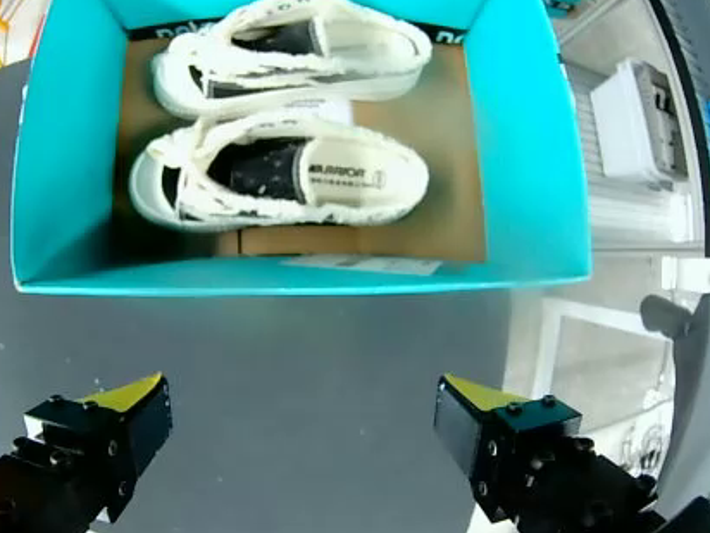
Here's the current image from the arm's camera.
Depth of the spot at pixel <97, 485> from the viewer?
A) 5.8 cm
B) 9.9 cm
A

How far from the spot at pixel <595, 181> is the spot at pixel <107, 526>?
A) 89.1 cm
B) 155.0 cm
B

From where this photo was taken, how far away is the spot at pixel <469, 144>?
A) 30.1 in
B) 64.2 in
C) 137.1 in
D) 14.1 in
D

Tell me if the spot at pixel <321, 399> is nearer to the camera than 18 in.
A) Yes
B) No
A

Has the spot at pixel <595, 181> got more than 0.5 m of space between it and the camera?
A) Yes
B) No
A

